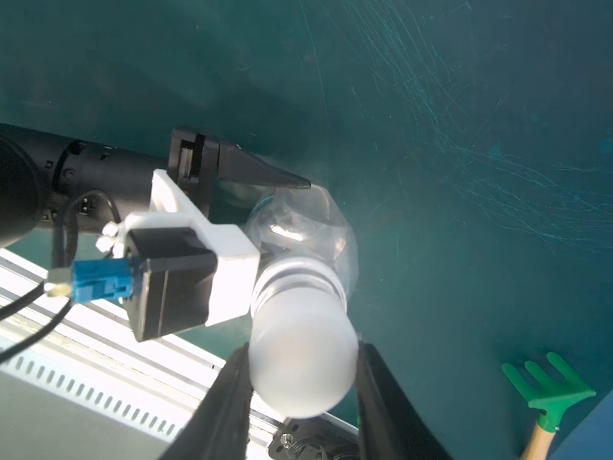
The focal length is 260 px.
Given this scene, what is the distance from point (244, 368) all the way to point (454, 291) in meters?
0.290

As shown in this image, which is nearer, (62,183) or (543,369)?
(62,183)

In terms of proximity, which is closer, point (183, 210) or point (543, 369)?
point (183, 210)

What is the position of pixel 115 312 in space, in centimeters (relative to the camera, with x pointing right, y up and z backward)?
(-20.2, -8.0, -26.6)

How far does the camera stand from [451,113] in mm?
250

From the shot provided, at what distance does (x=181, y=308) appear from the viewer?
9.3 cm

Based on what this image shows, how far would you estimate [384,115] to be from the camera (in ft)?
0.800

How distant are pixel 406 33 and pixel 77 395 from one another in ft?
1.597

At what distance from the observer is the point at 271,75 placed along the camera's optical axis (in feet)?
0.732

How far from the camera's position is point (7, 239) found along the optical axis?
115 mm

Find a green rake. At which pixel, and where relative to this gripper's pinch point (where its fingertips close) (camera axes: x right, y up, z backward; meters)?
[546,390], offset (0.271, -0.121, -0.214)

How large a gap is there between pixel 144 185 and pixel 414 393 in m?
0.368

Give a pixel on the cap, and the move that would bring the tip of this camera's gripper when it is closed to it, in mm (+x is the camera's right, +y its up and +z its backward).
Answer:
(300,378), offset (2, -1, 8)

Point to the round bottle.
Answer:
(304, 235)

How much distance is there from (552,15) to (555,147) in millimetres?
113

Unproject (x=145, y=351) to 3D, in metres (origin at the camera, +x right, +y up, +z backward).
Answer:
(-0.179, -0.124, -0.282)

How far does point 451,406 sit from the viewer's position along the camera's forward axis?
0.351 metres

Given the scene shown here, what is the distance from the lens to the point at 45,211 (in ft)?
0.439

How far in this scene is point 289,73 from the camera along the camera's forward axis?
0.224m

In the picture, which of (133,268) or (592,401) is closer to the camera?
(133,268)
